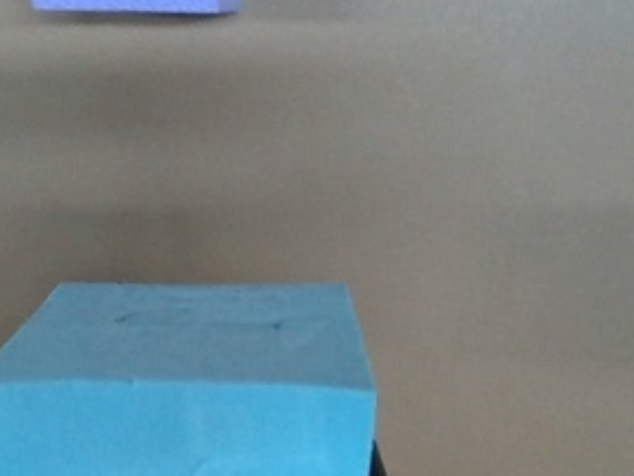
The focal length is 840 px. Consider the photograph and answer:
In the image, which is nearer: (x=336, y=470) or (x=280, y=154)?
(x=336, y=470)

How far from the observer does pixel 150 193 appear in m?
0.33

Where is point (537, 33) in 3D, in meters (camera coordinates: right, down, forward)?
(0.080, -0.075, 0.308)

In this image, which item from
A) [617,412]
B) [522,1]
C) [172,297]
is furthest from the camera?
[617,412]

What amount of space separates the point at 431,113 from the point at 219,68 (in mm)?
82

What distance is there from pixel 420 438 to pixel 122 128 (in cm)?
17.5

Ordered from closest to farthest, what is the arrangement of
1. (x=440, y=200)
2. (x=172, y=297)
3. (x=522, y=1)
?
(x=172, y=297)
(x=522, y=1)
(x=440, y=200)

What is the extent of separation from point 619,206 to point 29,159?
23.0 cm

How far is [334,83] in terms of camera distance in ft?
1.04

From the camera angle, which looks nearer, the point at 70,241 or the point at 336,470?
the point at 336,470

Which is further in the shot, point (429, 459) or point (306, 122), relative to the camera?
point (429, 459)

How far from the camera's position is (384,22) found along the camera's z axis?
30.9 centimetres

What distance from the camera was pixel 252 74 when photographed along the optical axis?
0.32 m

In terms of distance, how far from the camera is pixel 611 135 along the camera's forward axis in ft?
1.04

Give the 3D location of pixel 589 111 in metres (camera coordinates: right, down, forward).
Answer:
(0.100, -0.047, 0.316)

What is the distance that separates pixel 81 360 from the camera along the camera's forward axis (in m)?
0.13

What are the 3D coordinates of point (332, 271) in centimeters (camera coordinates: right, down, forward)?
(0.5, 1.3, 33.7)

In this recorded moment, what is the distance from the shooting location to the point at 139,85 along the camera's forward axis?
12.53 inches

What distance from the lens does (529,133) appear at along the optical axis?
31.9cm

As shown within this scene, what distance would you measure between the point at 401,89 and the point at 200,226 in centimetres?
9.5

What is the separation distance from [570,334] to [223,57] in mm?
173

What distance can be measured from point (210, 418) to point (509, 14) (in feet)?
0.75

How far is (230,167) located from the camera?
326 mm
